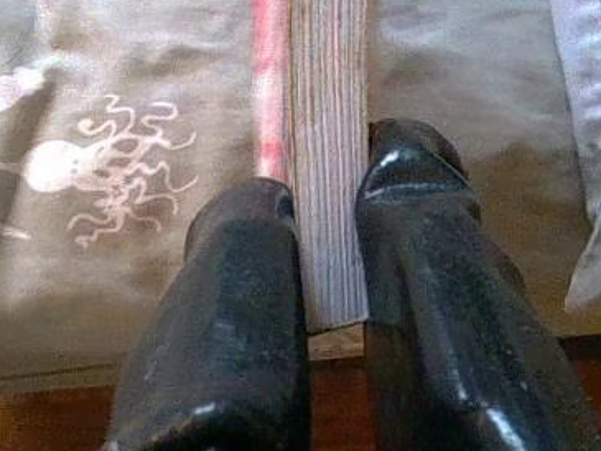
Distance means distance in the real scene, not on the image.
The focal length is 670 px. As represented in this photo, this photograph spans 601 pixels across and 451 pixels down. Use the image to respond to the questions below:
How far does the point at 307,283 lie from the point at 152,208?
21.3 cm

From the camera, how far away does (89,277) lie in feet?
0.942

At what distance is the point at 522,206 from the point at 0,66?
0.233 metres

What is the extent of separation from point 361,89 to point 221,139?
0.654 ft

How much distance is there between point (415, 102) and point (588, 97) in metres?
0.072

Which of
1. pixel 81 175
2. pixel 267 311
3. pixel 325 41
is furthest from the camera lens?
pixel 81 175

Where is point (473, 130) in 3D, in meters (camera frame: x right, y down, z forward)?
(0.073, -0.040, 0.283)

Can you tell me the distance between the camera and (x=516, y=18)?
28.9 centimetres

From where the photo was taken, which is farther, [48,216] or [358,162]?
[48,216]

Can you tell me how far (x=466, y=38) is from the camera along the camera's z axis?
11.38 inches

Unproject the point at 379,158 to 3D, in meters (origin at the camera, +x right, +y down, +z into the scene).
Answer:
(0.010, -0.008, 0.085)

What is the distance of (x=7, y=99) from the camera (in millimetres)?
284

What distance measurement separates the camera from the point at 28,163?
0.925 feet

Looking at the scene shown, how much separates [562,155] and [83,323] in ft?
0.731

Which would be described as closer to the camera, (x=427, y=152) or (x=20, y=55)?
(x=427, y=152)

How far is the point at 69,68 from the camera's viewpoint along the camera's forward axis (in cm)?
28.5

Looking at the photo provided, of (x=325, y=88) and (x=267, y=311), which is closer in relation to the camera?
(x=267, y=311)

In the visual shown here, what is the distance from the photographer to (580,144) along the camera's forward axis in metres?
0.282

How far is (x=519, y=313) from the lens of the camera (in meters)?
0.064

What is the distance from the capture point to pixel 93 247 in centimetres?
28.5

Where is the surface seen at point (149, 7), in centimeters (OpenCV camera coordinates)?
(-6.6, -9.4, 28.8)

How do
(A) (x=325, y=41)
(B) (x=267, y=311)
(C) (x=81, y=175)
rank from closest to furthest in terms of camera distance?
(B) (x=267, y=311) → (A) (x=325, y=41) → (C) (x=81, y=175)

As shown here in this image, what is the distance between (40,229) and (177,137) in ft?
0.230
